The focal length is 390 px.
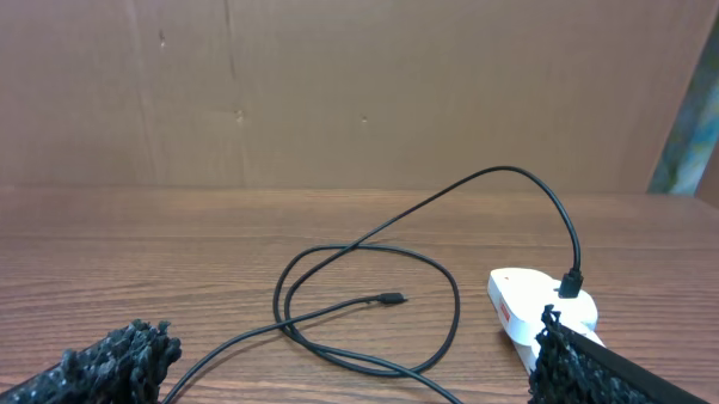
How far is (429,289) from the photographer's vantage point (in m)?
0.403

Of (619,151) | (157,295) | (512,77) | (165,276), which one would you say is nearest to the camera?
(157,295)

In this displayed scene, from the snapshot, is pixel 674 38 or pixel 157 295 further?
pixel 674 38

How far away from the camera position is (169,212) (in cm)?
55.4

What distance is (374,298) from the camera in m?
0.384

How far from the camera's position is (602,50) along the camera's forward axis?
1.795 feet

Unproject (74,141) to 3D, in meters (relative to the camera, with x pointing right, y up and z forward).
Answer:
(-0.457, 0.097, 0.610)

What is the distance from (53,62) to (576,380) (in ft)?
2.406

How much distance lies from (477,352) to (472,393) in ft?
0.143

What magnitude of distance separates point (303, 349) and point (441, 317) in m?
0.131

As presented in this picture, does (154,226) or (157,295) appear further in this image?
(154,226)

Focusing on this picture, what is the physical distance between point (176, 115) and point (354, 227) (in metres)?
0.331

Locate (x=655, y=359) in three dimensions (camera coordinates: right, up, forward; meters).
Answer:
(0.247, -0.131, 0.324)

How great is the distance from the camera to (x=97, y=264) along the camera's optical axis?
1.429 ft

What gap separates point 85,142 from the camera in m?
0.611

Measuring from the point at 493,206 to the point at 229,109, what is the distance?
1.392 ft

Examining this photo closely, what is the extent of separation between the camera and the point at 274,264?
1.443ft

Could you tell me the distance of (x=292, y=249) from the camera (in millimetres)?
469

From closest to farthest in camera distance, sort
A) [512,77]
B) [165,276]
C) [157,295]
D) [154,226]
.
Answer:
1. [157,295]
2. [165,276]
3. [154,226]
4. [512,77]

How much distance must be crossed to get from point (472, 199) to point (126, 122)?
0.552 metres

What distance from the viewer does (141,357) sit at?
83 mm

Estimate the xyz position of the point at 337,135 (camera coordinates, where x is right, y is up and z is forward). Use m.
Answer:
(-0.034, 0.103, 0.602)

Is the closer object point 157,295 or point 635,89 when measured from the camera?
point 157,295
